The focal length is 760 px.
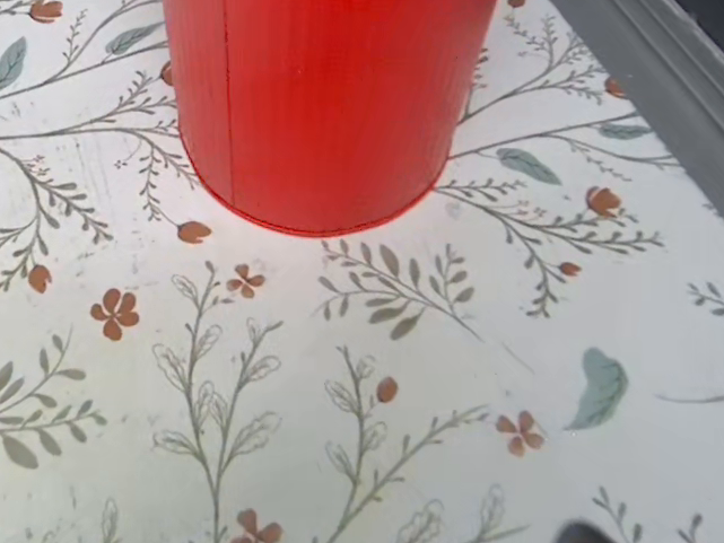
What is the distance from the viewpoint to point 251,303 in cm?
26.4

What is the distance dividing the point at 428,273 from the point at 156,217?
0.097m

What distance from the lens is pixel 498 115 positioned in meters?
0.309

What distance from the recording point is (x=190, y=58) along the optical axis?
0.754 ft

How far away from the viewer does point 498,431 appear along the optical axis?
25.6 cm

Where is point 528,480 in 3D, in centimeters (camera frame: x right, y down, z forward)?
(4.3, 5.3, 25.1)

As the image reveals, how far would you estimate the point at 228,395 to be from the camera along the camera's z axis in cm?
24.9

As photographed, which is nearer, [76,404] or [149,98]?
[76,404]

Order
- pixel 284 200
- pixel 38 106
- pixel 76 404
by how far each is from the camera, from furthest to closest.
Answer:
pixel 38 106, pixel 284 200, pixel 76 404

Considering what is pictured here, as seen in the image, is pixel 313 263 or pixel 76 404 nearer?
pixel 76 404

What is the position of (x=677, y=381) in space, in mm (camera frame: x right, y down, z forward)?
(90, 28, 271)

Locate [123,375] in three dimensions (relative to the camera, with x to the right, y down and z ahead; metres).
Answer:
(-0.078, 0.032, 0.246)

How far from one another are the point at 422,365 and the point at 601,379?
5.3 cm

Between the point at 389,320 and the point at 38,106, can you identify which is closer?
the point at 389,320

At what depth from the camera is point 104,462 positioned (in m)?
0.234

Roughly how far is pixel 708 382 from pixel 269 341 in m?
0.132

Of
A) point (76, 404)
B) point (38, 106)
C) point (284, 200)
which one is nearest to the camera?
point (76, 404)

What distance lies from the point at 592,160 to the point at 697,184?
0.112 feet

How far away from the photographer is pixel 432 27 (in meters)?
0.208

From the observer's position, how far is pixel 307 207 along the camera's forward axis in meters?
0.263

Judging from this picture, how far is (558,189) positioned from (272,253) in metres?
0.105

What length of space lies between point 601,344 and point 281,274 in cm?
10.1

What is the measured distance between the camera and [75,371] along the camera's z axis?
0.802 ft
